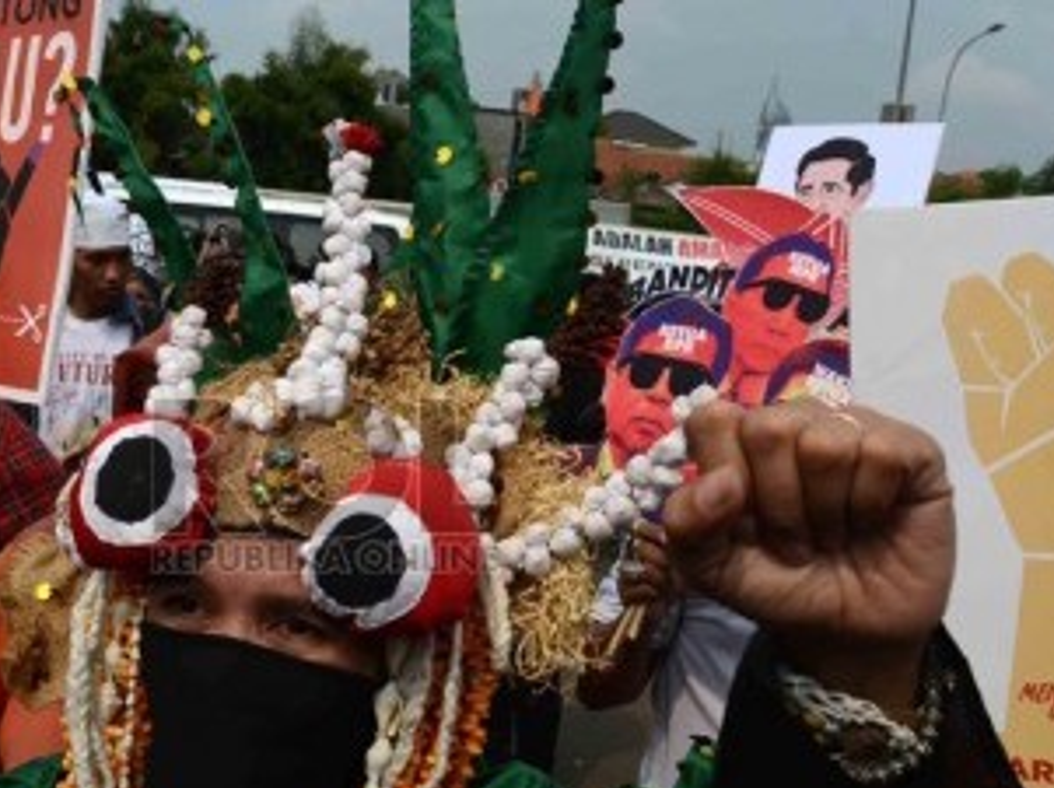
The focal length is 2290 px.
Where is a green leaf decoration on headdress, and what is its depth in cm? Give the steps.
Location: (250, 215)
Opposite edges: (180, 19), (274, 351)
Span in the image = √((274 - 180)² + (351 - 19)²) = 345 px
Physical span ≈ 23.3 cm
Distance from the camera = focal length × physical span / span in the image = 2290 × 23.3 / 345 = 154.7 cm
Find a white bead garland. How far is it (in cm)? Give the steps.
Location: (334, 309)
Opposite edges: (271, 429), (365, 155)
Span in the image = √((365 - 271)² + (429 - 155)²) = 290 px
Physical span ≈ 18.7 cm
Distance from the camera = focal length × physical span / span in the image = 2290 × 18.7 / 290 = 147.7 cm
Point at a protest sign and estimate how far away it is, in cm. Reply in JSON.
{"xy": [1031, 460], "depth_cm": 152.3}
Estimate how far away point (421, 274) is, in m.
1.517
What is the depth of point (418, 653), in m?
1.429
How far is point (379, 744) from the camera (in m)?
1.412
